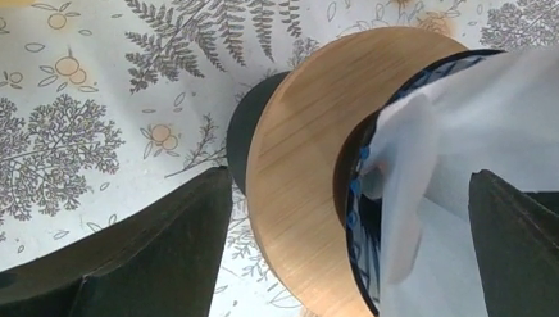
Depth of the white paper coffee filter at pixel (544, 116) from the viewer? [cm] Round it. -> 15 cm
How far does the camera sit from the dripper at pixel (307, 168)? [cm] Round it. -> 20 cm
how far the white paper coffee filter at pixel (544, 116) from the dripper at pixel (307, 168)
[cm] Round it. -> 9 cm
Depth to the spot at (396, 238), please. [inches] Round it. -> 5 in
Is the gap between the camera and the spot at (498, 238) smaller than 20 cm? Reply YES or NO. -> YES
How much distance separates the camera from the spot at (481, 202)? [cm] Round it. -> 13 cm
